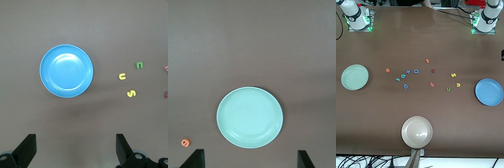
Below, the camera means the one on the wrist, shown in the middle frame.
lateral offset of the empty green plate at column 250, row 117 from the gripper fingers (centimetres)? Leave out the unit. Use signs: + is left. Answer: 2.6
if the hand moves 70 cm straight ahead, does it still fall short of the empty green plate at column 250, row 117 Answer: No
